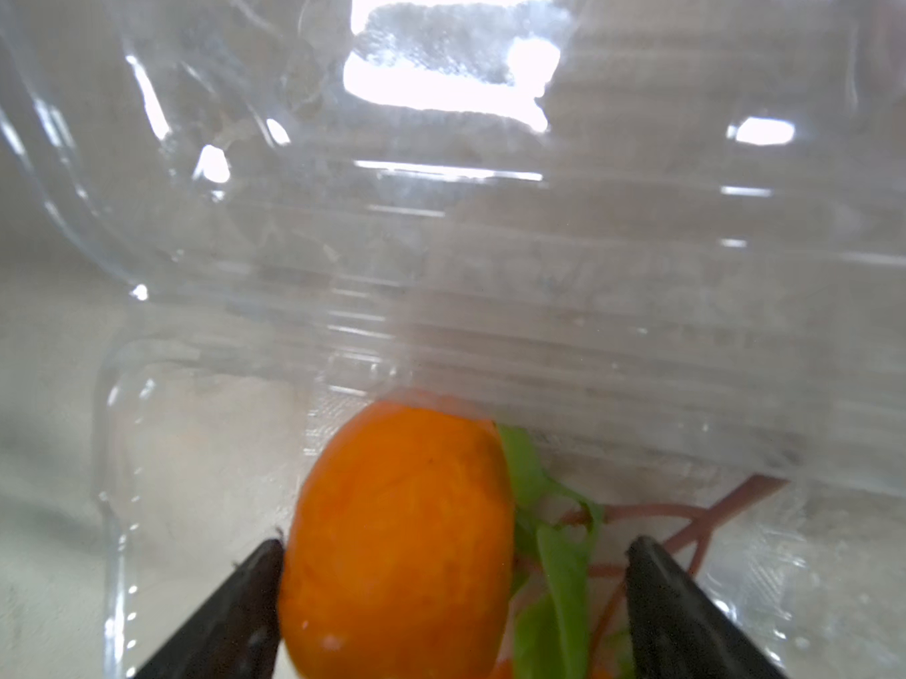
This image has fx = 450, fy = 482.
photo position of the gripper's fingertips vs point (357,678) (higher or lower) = Higher.
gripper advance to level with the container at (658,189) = 5.5cm.
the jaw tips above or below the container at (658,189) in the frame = Below.
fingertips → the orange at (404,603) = 2.1cm.
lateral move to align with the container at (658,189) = Right by 5.1cm.
